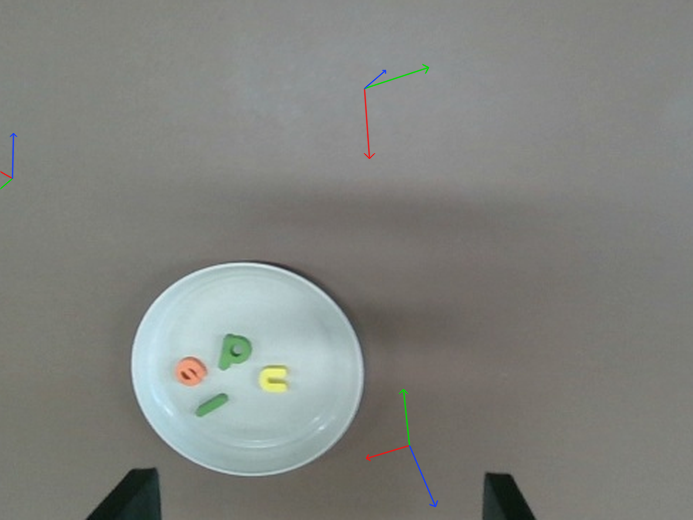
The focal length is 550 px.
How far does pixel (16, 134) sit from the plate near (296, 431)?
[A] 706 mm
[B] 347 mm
B
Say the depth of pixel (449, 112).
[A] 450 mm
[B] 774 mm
A
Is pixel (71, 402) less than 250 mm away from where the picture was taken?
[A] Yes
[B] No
B
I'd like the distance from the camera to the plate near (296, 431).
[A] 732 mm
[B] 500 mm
B
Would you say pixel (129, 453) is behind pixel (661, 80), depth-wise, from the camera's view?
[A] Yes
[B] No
A
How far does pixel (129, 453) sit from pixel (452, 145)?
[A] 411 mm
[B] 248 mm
A
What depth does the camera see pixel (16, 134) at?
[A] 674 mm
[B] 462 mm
B
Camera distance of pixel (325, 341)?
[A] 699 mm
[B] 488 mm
B
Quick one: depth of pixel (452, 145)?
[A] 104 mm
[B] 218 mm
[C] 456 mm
C
